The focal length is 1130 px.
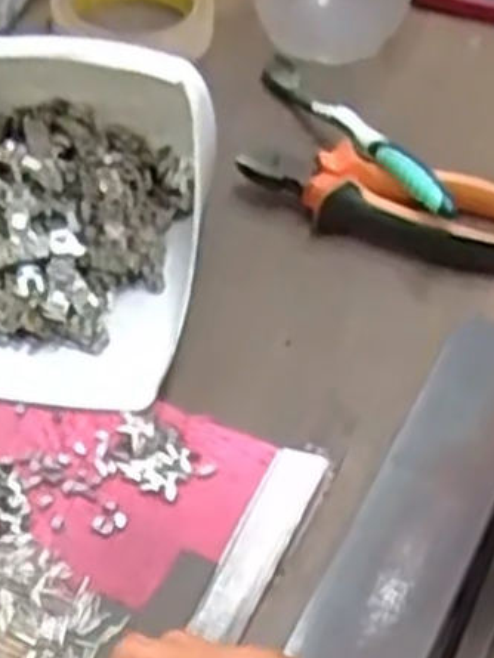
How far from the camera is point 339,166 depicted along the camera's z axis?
0.600 m

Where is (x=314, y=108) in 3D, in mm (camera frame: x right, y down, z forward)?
(36, -120, 650)

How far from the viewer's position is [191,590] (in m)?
0.433

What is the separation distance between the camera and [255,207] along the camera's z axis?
615mm

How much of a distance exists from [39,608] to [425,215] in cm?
28.0

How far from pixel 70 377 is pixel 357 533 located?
144mm

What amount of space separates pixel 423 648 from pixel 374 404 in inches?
4.96

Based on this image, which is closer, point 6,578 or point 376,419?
point 6,578

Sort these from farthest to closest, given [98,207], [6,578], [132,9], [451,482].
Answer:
[132,9], [98,207], [451,482], [6,578]

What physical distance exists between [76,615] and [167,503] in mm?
63

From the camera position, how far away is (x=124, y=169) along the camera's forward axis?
1.843ft

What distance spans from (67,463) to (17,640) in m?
0.084

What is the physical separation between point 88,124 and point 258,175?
9.1cm

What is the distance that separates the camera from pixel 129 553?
0.439 meters

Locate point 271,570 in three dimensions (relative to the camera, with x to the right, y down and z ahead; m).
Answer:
(0.010, 0.095, 0.440)

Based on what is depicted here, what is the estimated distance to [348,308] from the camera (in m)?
0.572

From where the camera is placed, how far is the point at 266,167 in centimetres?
60.7

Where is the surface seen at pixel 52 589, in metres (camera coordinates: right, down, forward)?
(-0.075, 0.100, 0.425)

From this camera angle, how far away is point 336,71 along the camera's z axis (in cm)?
70.4

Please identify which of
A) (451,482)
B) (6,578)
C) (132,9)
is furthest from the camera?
(132,9)

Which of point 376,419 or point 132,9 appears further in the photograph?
point 132,9

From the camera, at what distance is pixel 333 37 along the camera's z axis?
0.723 metres
